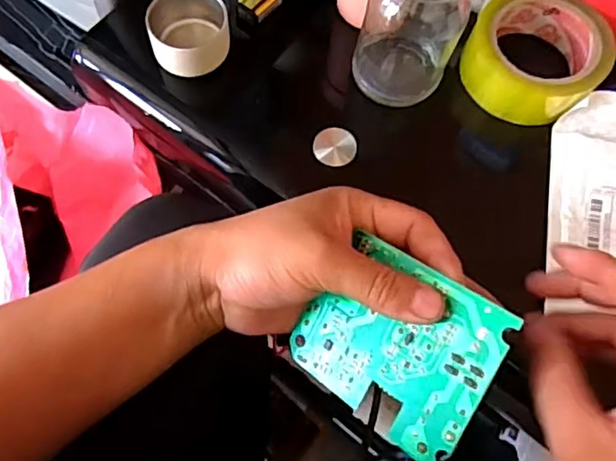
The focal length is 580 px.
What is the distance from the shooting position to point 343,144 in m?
0.478

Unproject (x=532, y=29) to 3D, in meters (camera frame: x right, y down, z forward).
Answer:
(0.191, -0.175, 0.513)

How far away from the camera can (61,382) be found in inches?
11.43

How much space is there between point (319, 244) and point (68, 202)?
50.7cm

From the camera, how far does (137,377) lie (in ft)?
1.023

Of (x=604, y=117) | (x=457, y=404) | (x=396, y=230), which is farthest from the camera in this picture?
(x=604, y=117)

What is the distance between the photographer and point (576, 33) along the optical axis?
48.7cm

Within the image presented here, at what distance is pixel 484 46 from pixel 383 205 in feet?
0.735

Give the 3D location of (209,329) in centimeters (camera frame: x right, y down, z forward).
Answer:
(-5.5, 5.4, 31.7)

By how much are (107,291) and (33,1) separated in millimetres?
483

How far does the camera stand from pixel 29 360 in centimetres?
28.0

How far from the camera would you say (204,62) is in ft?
1.568

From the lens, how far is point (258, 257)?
0.284m

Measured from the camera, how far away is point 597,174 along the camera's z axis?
1.514ft

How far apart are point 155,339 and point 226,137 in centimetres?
71.9

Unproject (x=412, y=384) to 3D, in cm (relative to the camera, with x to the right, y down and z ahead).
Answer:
(4.9, 7.4, 29.4)

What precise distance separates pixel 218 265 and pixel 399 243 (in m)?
0.096

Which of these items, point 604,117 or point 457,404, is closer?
point 457,404

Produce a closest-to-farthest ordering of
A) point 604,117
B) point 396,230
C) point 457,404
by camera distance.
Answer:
point 457,404
point 396,230
point 604,117

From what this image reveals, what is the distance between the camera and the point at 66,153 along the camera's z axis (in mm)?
557

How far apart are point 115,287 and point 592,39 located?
409 millimetres

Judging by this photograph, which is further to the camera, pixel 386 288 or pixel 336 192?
pixel 336 192
